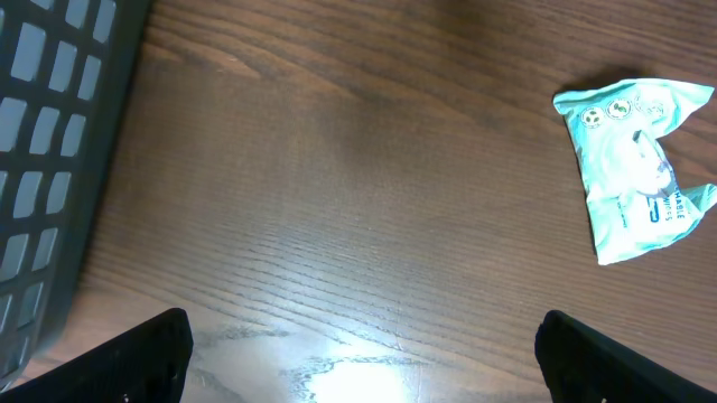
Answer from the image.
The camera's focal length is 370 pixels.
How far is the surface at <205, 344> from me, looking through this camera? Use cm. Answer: ~27.6 cm
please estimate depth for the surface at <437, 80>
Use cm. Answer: ~26.6 cm
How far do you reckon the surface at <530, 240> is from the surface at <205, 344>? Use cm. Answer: ~25.8 cm
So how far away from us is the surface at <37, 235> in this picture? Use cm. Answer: ~21.1 cm
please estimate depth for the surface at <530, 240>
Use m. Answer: ~0.271 m
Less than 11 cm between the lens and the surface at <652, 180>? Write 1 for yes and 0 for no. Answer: 0
